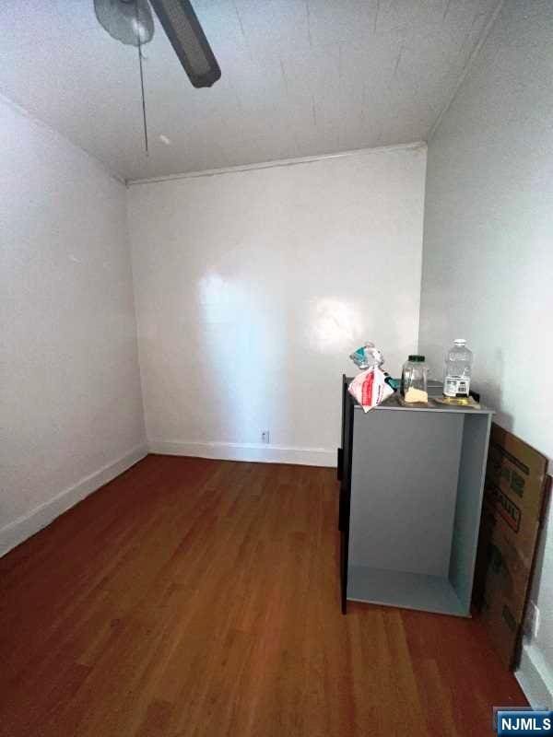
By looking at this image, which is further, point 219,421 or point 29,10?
point 219,421

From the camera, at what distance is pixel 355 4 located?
43.1 inches

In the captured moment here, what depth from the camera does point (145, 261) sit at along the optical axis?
2.50 meters

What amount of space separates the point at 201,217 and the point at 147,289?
809 millimetres

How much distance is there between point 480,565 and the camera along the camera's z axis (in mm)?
1202

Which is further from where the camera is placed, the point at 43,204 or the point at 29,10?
the point at 43,204

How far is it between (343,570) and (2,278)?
2349 millimetres

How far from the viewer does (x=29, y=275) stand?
1.68m

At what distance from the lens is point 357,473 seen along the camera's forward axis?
1307 mm

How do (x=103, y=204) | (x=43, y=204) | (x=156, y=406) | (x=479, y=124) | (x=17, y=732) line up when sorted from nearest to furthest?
(x=17, y=732)
(x=479, y=124)
(x=43, y=204)
(x=103, y=204)
(x=156, y=406)

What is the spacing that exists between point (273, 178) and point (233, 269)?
78 cm

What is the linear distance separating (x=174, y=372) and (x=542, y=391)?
2.52 m

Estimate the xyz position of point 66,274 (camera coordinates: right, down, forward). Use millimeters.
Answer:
(-1470, -663, 1914)

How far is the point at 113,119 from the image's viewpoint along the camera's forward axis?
1726 mm

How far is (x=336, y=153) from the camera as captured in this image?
2090 mm

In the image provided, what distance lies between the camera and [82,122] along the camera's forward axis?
1747mm

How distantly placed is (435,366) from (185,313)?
2062mm

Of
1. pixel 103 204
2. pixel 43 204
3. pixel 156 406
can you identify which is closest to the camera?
pixel 43 204

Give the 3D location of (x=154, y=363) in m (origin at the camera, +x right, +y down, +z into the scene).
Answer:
(-1.18, -0.05, 2.64)

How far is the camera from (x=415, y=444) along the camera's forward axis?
1292 mm

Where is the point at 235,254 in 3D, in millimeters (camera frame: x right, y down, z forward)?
(-352, -977, 2342)

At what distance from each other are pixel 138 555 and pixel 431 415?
1.73 m
